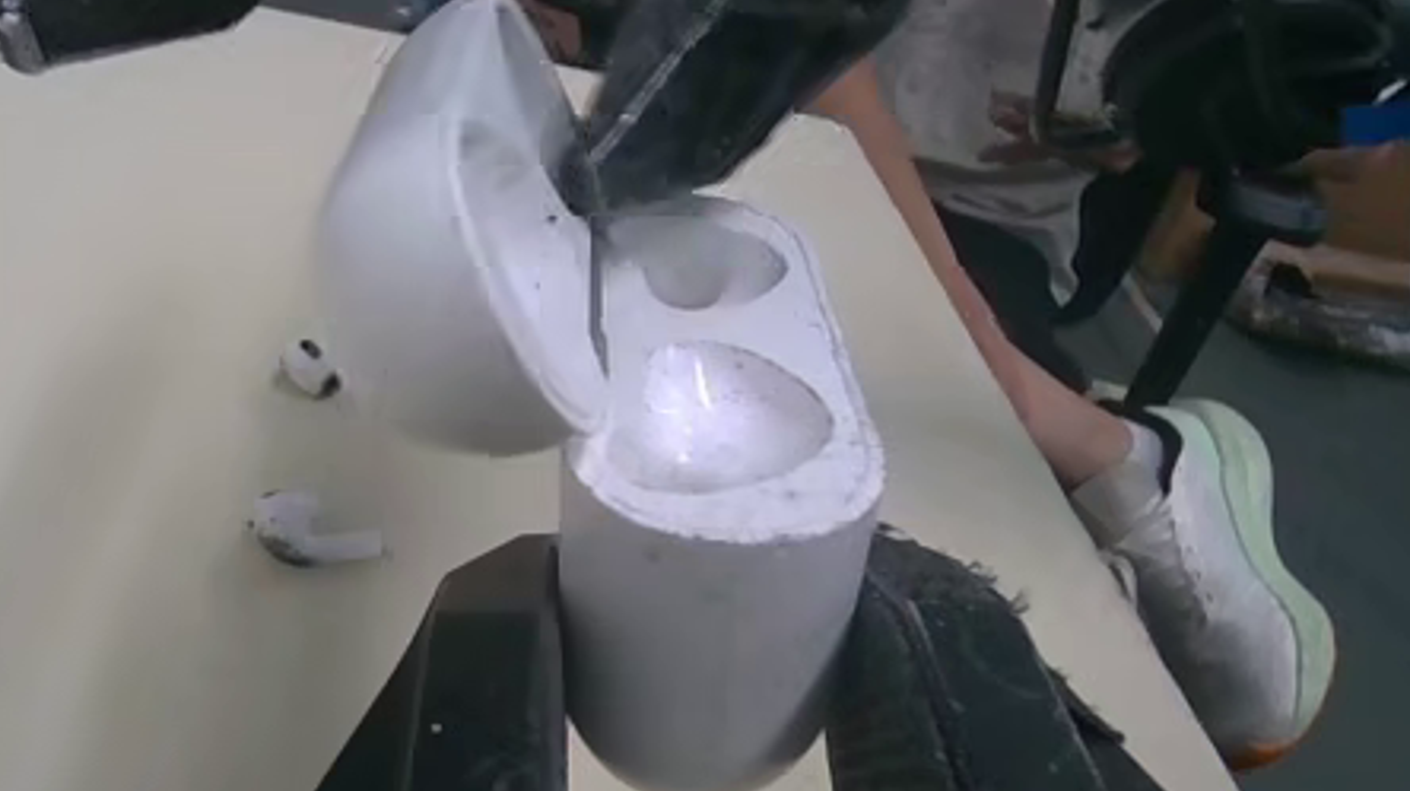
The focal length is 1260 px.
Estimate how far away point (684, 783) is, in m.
0.085
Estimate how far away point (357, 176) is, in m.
0.074
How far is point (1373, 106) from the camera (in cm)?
28.4
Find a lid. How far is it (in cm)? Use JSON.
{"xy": [452, 255], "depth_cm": 7.0}
